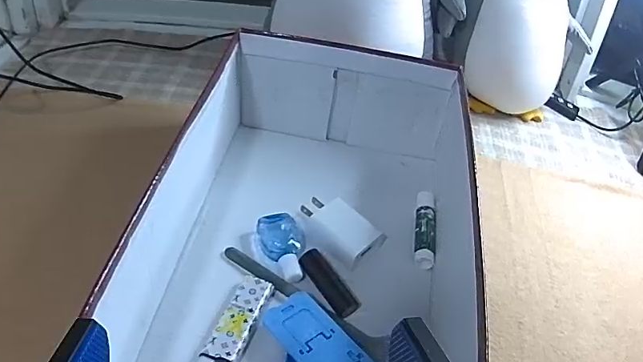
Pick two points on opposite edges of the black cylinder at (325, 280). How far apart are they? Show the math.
Physical size ≈ 5.6 cm
Opposite edges: (303, 252), (352, 313)
Size in the image = √((352 − 303)² + (313 − 252)²) = 78 px
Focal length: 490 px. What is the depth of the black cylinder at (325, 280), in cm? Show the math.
Distance from the camera = focal length × physical size ÷ size in the image = 490 × 5.6 ÷ 78 = 35.2 cm
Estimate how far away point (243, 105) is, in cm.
45.2
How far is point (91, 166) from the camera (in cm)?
42.8
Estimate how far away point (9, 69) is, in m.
0.547
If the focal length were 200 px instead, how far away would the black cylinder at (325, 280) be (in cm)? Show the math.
Distance from the camera = focal length × physical size ÷ size in the image = 200 × 5.6 ÷ 78 = 14.4 cm
